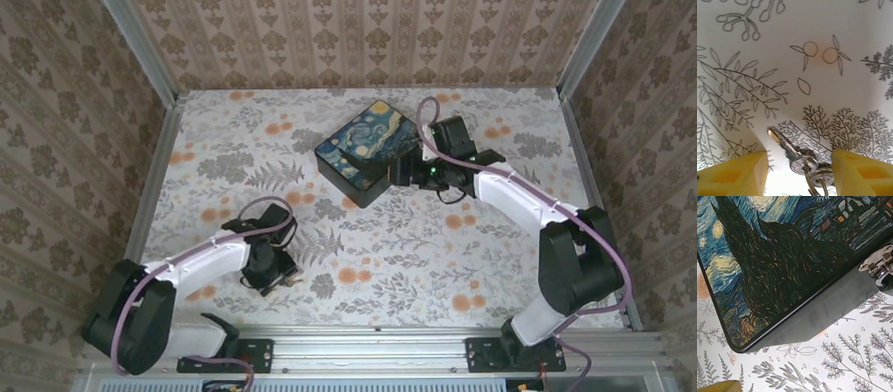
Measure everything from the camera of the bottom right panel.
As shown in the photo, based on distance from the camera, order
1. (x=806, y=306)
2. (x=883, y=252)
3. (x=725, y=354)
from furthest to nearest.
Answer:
(x=725, y=354) → (x=806, y=306) → (x=883, y=252)

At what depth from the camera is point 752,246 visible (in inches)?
6.87

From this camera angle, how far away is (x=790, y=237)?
0.155 metres

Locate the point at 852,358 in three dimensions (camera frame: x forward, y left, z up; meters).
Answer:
(0.210, -0.053, -0.058)

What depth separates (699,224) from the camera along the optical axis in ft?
0.711

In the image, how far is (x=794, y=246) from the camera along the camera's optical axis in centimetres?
15.2

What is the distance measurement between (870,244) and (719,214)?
0.436 ft

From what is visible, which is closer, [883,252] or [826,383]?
[883,252]

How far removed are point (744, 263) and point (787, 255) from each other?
0.129 ft

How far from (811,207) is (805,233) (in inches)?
0.65

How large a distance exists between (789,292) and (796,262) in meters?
0.019

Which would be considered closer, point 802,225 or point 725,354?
point 802,225

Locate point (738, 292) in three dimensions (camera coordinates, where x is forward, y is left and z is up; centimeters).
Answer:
(17.8, 4.1, 0.1)

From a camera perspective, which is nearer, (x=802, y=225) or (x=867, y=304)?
(x=802, y=225)

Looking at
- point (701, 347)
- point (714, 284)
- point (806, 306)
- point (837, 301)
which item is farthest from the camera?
point (701, 347)

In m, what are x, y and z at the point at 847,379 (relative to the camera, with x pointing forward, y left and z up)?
(0.211, -0.048, -0.078)

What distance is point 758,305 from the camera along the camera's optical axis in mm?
166

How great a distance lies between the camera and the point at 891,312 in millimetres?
194

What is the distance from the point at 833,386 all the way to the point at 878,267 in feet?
0.433

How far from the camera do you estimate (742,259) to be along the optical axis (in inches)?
7.04

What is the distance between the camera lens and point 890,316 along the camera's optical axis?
0.636ft

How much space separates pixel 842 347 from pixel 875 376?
3.8 centimetres

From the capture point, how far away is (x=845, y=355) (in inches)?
8.46
